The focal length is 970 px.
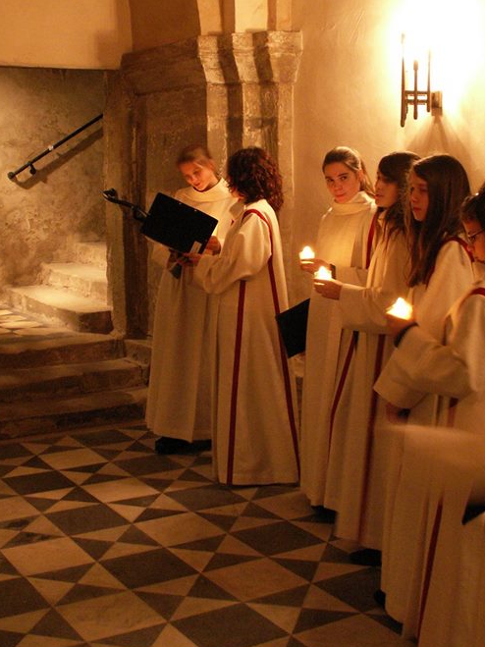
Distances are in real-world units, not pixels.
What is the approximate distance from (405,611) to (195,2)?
4075 millimetres

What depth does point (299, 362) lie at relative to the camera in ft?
19.7

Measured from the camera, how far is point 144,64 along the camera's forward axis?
6590 millimetres

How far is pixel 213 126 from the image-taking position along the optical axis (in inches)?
243

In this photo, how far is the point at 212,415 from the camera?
5347 millimetres

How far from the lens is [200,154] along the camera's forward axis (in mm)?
5559

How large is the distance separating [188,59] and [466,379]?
3894 millimetres

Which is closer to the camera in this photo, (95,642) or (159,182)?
(95,642)

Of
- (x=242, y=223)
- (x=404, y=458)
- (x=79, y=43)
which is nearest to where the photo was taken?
(x=404, y=458)

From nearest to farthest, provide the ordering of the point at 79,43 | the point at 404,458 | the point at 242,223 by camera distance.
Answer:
1. the point at 404,458
2. the point at 242,223
3. the point at 79,43

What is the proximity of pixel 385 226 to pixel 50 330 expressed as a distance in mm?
4520

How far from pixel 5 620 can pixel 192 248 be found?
2.48 metres

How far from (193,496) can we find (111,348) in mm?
2467

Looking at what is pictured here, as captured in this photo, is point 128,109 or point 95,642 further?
point 128,109

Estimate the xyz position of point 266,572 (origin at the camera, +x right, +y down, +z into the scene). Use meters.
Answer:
(0.10, 1.05, 4.13)

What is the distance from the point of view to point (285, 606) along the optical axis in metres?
3.83

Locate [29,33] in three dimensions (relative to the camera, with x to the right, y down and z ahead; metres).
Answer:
(-1.45, -1.98, 6.49)

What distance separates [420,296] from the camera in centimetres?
341

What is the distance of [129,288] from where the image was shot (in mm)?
7243

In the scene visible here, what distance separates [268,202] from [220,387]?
103 centimetres

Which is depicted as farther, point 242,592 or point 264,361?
point 264,361

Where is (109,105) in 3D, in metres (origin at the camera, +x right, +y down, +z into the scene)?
(-1.00, -1.64, 7.20)

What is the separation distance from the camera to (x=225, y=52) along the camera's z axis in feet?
19.7
